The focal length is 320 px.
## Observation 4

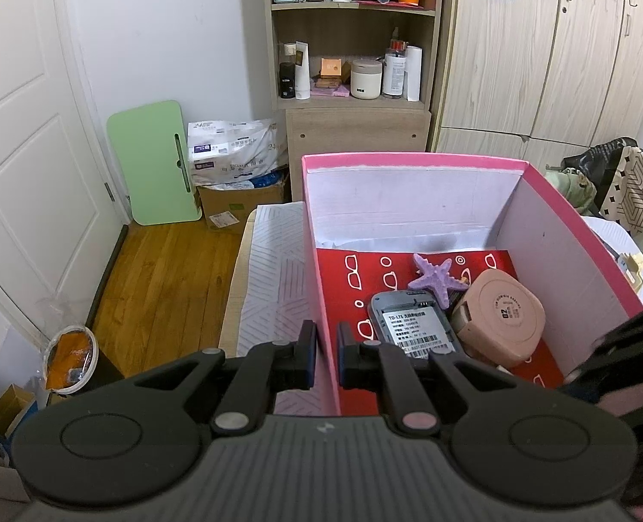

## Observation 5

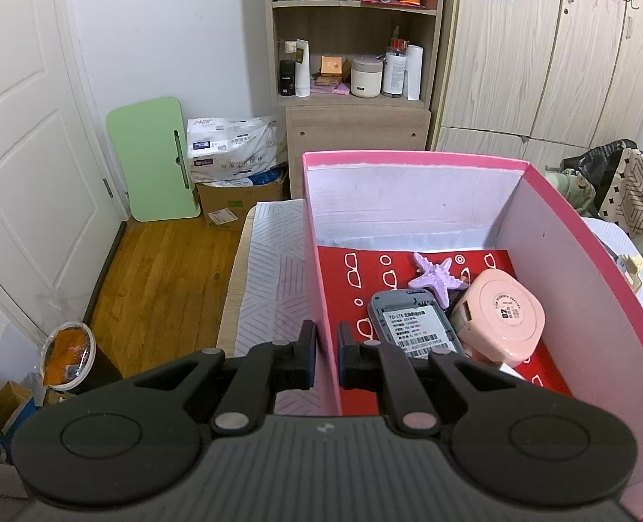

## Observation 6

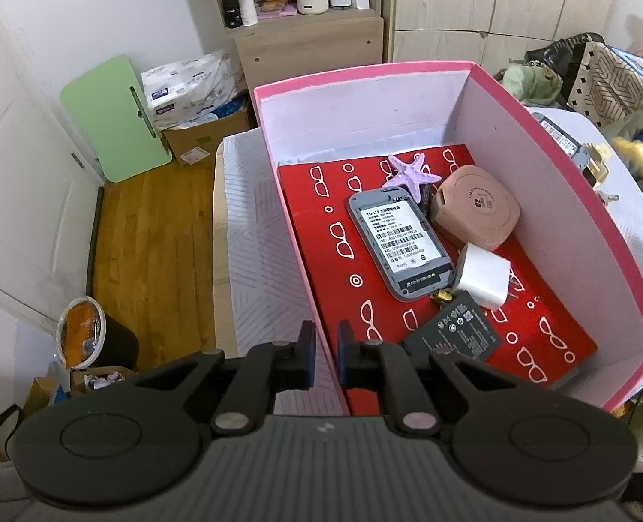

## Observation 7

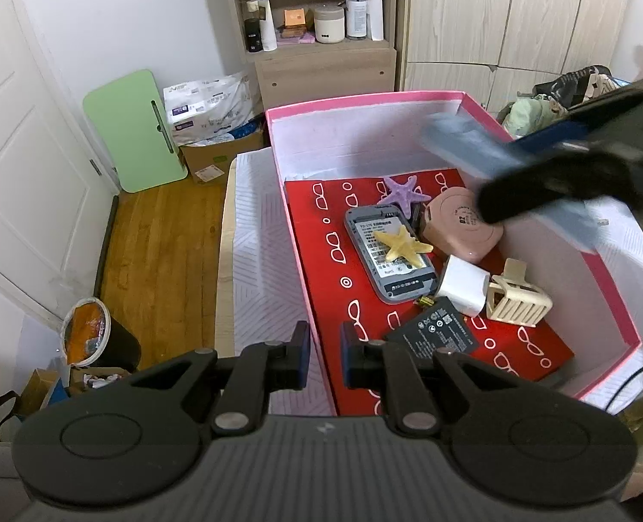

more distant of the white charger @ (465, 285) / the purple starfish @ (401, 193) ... the purple starfish
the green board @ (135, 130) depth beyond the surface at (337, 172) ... 82.3cm
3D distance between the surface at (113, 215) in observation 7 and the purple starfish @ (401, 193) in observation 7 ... 148.1cm
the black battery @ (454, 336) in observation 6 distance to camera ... 20.7cm
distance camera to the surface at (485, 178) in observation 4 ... 24.8cm
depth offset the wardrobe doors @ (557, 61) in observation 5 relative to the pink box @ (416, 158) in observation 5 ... 44.3cm
